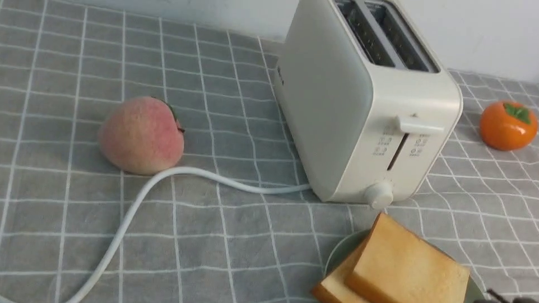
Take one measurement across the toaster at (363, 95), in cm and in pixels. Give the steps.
Physical size ≈ 17.9 cm
Endpoints: (288, 125), (441, 65)
Apparent size = √((441 − 288)² + (125 − 65)²) = 164 px
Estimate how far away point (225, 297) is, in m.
0.446
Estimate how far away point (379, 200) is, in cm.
56.0
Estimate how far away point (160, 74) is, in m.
0.616
